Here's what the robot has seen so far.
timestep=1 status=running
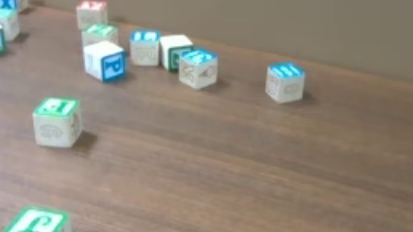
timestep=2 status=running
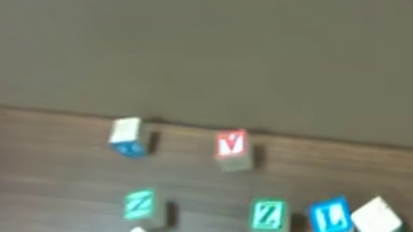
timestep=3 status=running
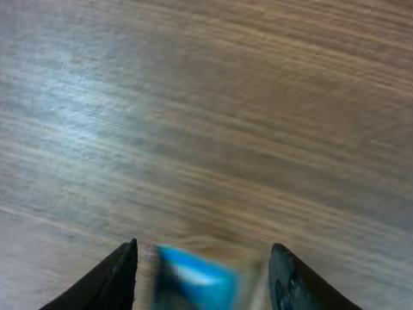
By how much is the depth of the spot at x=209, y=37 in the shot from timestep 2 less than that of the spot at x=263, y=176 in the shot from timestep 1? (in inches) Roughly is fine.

3

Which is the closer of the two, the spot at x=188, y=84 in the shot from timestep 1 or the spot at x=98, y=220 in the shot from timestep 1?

spot at x=98, y=220 in the shot from timestep 1

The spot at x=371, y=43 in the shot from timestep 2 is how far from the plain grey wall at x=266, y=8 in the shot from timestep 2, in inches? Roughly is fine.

3

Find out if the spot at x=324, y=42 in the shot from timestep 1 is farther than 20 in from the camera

yes

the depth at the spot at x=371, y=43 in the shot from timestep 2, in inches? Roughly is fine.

12

